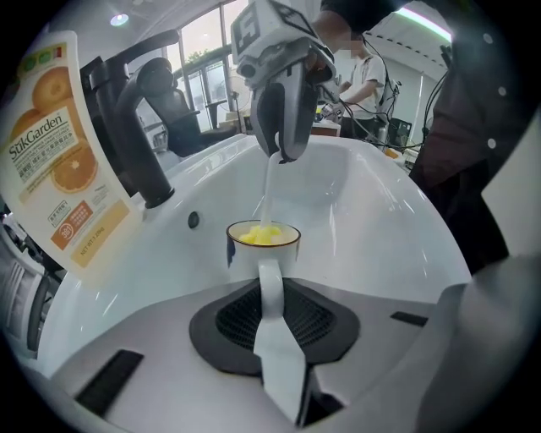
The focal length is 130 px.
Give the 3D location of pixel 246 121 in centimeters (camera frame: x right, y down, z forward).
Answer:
(-63.6, -237.2, 272.9)

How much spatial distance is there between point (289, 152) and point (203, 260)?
174mm

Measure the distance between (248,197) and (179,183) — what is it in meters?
0.136

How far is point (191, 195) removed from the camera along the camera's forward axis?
0.145m

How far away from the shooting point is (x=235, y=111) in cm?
256.1

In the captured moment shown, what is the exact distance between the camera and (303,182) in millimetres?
307

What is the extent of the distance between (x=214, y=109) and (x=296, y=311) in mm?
1639

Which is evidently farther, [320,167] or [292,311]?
[320,167]

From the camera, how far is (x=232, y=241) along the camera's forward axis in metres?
0.109

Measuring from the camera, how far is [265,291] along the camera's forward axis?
3.45 inches

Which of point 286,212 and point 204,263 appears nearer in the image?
point 204,263

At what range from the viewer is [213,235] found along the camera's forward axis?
179 mm

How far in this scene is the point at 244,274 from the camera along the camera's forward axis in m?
0.109

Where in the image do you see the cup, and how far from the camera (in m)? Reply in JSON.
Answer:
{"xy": [263, 241], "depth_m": 0.114}

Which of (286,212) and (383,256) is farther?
(286,212)

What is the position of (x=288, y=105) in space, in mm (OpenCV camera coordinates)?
(16, -107, 99)

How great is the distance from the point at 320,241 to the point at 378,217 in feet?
0.349

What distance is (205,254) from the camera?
16.5 centimetres
